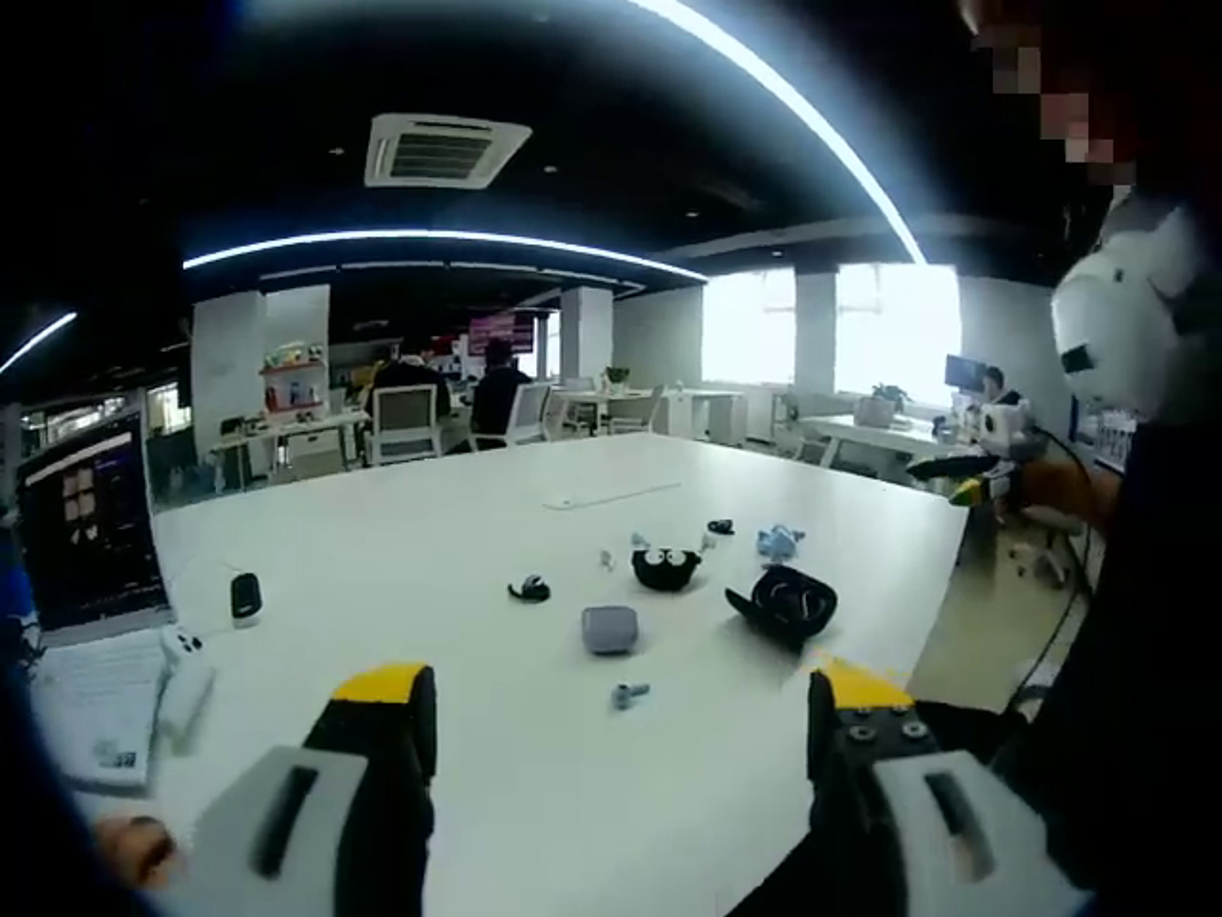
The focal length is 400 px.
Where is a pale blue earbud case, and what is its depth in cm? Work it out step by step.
Pixel: (610, 631)
Opposite edges: (581, 631), (638, 631)
Size in pixels = 638 - 581 = 57 px
Real size ~ 4.9 cm
Depth = focal length * real size / size in pixels = 400 * 4.9 / 57 = 34.4 cm
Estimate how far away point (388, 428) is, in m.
2.347
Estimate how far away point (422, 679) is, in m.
0.095
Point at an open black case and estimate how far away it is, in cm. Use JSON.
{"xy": [783, 606], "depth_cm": 35.0}
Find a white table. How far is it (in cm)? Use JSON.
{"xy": [478, 763], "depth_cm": 20.3}
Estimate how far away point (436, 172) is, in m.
1.856
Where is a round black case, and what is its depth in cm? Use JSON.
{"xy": [665, 568], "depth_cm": 42.3}
